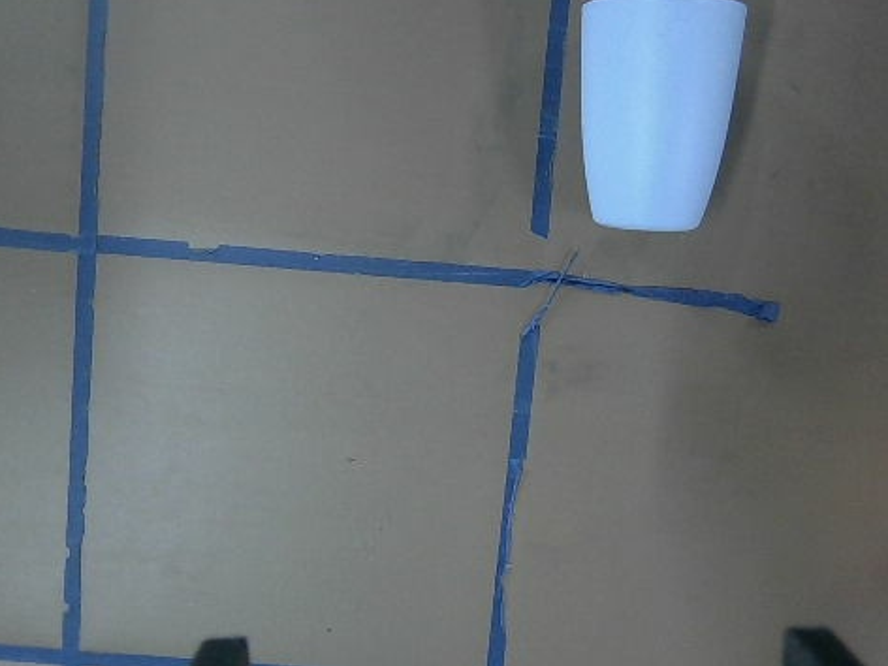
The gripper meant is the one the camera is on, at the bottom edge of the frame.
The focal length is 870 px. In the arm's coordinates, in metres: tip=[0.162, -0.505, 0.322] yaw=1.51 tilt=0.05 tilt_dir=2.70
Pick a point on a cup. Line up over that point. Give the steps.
Cup: at (657, 51)
Spot straight below the gripper: (462, 408)
Offset right in the image: about 0.091 m
Offset up in the image: about 0.172 m
Image right, in the arm's axes = (cos(yaw), sin(yaw)) = (cos(1.51), sin(1.51)) = (0.061, 0.998)
Image up, in the arm's axes = (-sin(yaw), cos(yaw)) = (-0.998, 0.061)
Move = offset right * image right + offset up * image up = 0.091 * (0.061, 0.998) + 0.172 * (-0.998, 0.061) = (-0.166, 0.101) m
Goal = tip + move = (0.162, -0.505) + (-0.166, 0.101) = (-0.004, -0.404) m
Distance to move = sqrt((-0.166)^2 + 0.101^2) = 0.194 m
Already lined up (within 0.02 m)? 0.194 >= 0.02, so no
